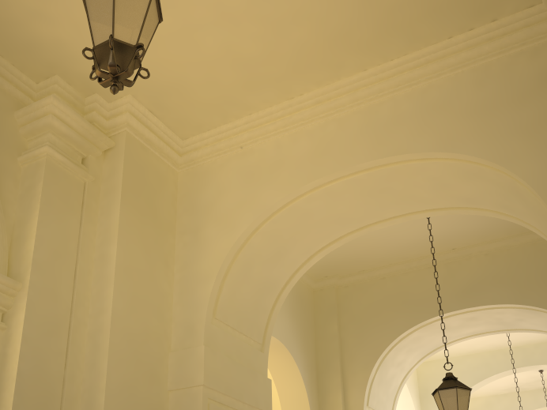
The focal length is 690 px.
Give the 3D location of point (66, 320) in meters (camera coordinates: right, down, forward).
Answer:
(-2.00, 1.11, 6.53)

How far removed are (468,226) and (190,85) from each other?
501 centimetres

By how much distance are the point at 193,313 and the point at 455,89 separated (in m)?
3.52

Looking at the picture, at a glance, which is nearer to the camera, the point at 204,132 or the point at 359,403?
the point at 204,132

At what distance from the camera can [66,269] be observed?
22.1 ft

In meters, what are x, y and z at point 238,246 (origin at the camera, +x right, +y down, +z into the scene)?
(-0.39, 0.47, 7.65)

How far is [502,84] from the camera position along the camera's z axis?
686 cm

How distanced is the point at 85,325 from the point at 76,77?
2639 mm

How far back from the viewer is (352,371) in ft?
36.4

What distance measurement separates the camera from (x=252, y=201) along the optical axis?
25.4ft

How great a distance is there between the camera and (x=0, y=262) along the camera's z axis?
250 inches

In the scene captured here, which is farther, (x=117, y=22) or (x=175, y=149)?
(x=175, y=149)

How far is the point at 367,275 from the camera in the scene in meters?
11.7

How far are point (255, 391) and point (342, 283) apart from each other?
14.4ft

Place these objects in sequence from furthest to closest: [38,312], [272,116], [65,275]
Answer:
[272,116] → [65,275] → [38,312]

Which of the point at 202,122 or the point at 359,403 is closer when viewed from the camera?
the point at 202,122

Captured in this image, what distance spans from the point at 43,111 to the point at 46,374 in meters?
2.69

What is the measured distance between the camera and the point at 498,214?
767cm

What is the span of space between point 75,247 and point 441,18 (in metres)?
4.21

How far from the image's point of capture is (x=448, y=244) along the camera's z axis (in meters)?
10.9

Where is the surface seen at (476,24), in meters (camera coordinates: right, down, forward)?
(1.93, -1.71, 7.01)

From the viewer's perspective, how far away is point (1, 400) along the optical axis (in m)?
5.74

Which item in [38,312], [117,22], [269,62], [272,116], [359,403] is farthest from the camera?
[359,403]
